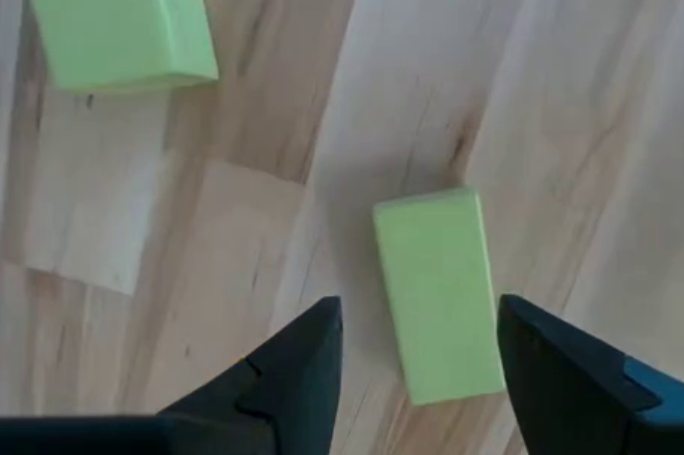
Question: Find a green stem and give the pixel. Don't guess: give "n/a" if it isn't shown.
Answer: n/a

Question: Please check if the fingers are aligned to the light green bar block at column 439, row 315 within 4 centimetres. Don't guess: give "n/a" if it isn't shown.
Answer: Yes.

